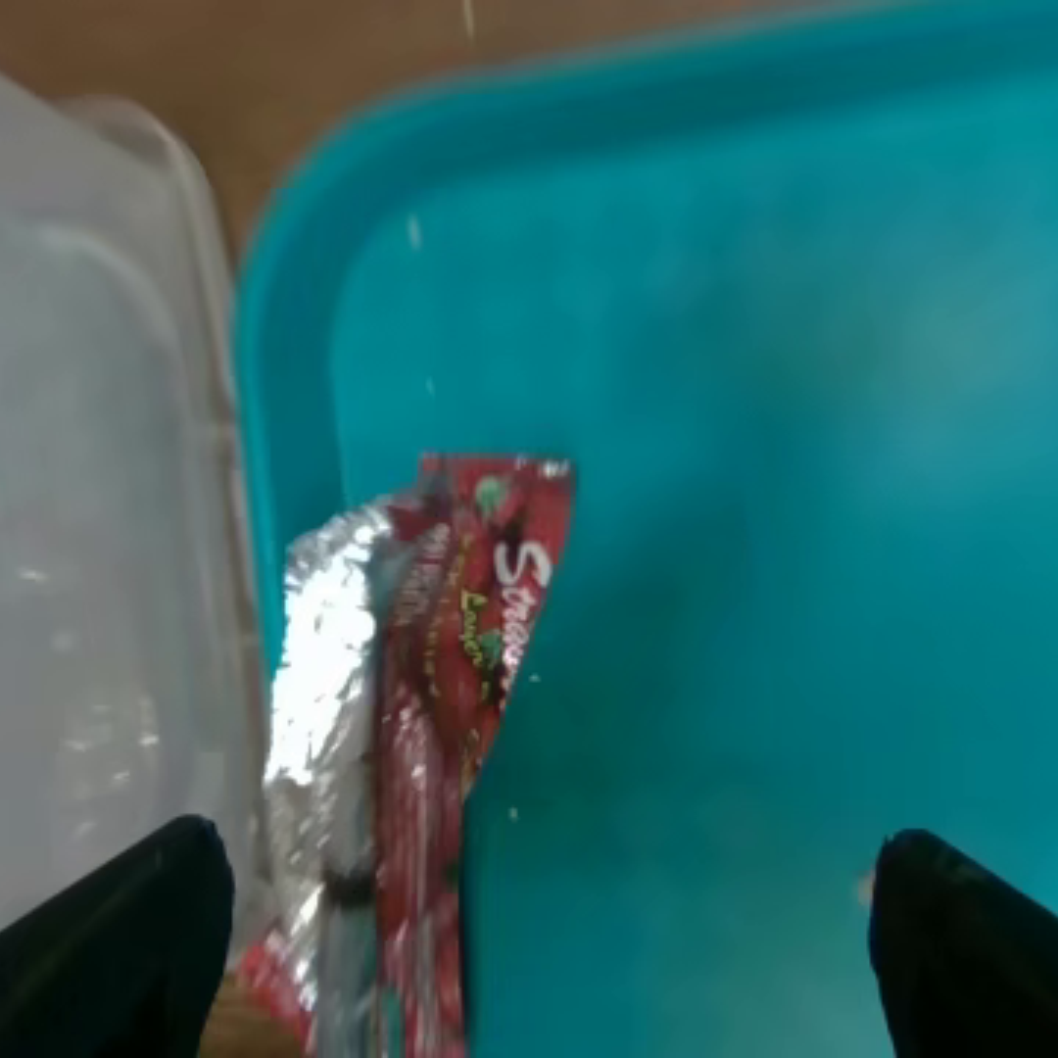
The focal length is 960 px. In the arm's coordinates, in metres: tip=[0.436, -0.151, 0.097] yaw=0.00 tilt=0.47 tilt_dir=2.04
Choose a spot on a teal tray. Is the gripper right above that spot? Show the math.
Teal tray: pixel (974, 298)
Going straight down, the gripper lands at: (656, 688)
Error right in the image ≈ 0.055 m
Error up in the image ≈ 0.072 m
Image right, in the arm's axes = (cos(yaw), sin(yaw)) = (cos(0.00), sin(0.00)) = (1.000, 0.000)
Image up, in the arm's axes = (-sin(yaw), cos(yaw)) = (0.000, 1.000)
Move = error right × image right + error up × image up = 0.055 × (1.000, 0.000) + 0.072 × (0.000, 1.000) = (0.055, 0.072) m
New position = tip + move = (0.436, -0.151) + (0.055, 0.072) = (0.491, -0.079) m
Length of the move = √(0.055² + 0.072²) = 0.091 m
Lined up (within 0.02 m)? 0.091 ≥ 0.02, so no
